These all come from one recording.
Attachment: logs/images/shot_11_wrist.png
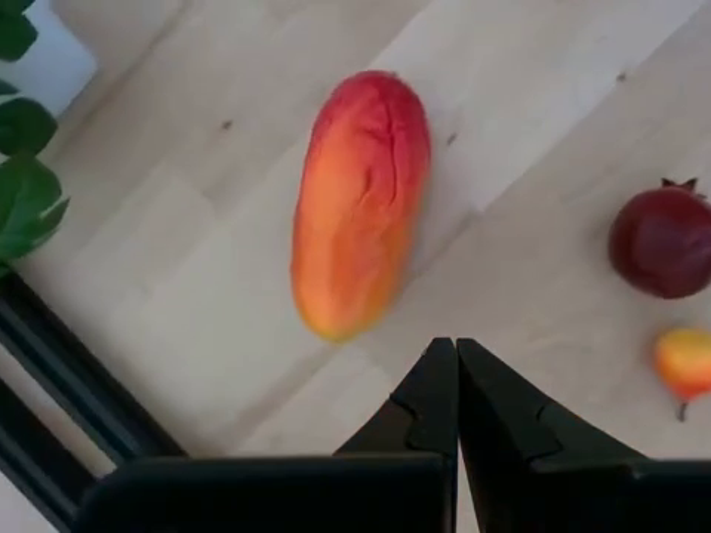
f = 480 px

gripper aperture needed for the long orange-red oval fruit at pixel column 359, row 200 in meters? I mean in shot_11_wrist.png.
0.050 m.
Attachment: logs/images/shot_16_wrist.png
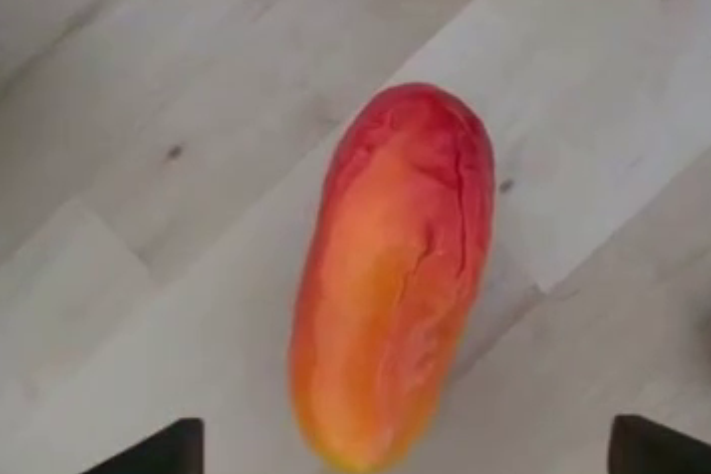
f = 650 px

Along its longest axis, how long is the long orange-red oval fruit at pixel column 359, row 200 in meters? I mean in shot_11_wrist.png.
0.116 m.
